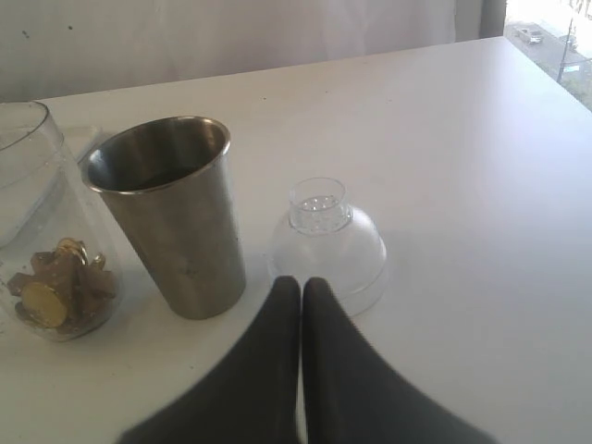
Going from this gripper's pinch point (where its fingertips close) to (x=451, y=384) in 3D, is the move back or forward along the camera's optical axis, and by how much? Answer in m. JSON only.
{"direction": "forward", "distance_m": 0.149}

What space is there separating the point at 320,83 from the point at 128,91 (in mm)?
325

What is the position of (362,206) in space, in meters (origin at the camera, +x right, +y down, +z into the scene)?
(0.062, 0.005, 0.418)

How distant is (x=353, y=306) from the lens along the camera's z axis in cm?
32.1

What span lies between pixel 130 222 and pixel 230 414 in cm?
22.3

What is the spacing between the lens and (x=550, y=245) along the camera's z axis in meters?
0.346

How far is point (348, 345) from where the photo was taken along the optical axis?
84 mm

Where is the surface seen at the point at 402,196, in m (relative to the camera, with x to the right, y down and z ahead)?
(0.099, -0.005, 0.421)

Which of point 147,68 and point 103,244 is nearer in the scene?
point 103,244

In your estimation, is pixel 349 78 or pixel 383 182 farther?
pixel 349 78

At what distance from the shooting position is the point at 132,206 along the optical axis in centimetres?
25.4

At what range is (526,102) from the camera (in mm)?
529

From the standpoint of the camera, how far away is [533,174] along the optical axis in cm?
42.0

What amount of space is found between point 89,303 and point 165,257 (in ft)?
0.283

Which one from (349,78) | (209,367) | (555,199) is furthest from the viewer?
(349,78)

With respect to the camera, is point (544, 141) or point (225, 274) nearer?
point (225, 274)

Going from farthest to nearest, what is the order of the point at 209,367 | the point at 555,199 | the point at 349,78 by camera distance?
the point at 349,78 > the point at 555,199 > the point at 209,367

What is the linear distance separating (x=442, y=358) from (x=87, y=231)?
25.1cm

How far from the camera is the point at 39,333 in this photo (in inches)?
13.01

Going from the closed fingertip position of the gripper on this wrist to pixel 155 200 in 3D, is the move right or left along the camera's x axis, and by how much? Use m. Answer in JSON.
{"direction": "left", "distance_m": 0.078}

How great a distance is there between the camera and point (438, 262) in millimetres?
349

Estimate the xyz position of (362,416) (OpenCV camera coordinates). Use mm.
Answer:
(9, 29, 62)

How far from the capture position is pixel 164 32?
72.4cm

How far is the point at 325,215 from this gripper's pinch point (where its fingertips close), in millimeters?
198

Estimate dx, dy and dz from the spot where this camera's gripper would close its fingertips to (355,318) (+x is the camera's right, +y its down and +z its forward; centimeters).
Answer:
(4.0, 4.7, 19.6)

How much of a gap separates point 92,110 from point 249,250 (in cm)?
45.7

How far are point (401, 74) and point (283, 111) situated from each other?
7.15 inches
